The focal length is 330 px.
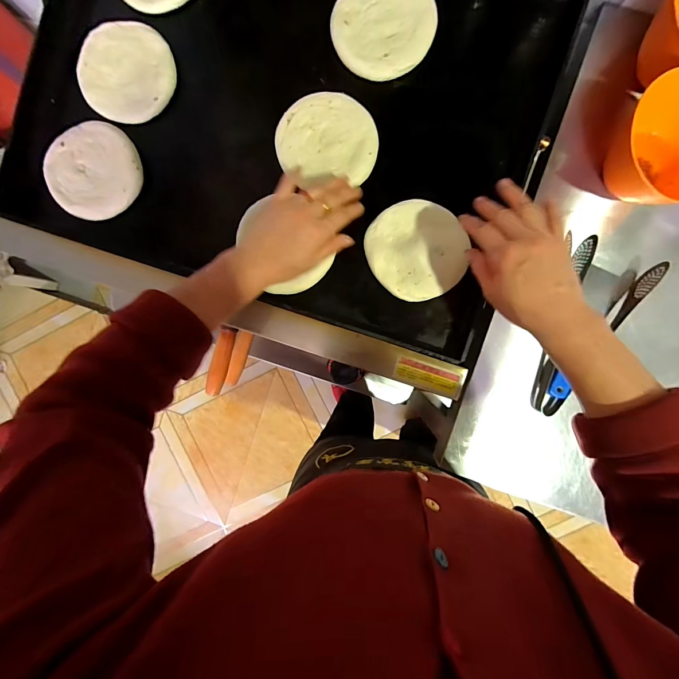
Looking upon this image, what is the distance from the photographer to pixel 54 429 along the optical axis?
0.23 meters

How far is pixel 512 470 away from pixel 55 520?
75.4 cm

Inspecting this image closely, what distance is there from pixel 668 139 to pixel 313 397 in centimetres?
114.1

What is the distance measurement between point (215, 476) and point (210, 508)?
0.519ft

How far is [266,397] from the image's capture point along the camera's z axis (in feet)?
4.34

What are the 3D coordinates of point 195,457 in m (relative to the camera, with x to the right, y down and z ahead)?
(-0.574, 0.471, 1.320)

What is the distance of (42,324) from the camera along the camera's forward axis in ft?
4.55

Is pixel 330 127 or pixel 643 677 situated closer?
pixel 643 677

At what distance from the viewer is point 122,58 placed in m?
0.43

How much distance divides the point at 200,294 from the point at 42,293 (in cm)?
150.0

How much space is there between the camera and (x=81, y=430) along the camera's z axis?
24.3 cm

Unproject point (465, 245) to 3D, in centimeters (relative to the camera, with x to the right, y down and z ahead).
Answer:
(15.5, -11.6, 40.7)

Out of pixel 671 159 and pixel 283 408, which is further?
pixel 283 408

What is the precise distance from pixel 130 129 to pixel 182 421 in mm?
1129

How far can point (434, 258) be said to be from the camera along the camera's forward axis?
1.352ft

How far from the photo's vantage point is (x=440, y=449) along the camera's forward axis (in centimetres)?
57.8

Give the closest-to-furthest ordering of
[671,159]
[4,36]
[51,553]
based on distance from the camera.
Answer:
[51,553]
[671,159]
[4,36]

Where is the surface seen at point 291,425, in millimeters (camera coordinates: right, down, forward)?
(-192, 347, 1327)

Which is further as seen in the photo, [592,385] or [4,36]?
[4,36]

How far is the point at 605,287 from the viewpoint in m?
0.54

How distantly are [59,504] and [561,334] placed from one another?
396 millimetres

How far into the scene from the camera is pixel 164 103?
44.4 centimetres

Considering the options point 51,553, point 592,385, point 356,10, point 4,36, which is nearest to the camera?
point 51,553
